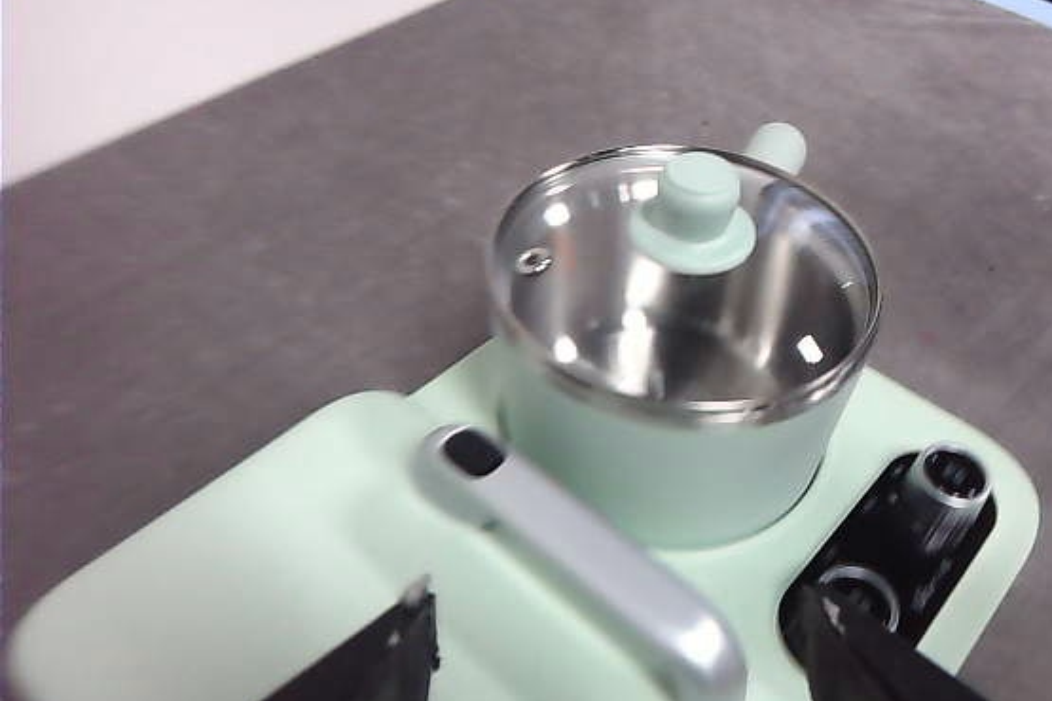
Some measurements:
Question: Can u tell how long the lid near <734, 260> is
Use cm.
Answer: It's 15.2 cm long.

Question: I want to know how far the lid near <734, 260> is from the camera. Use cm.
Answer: 32.6 cm.

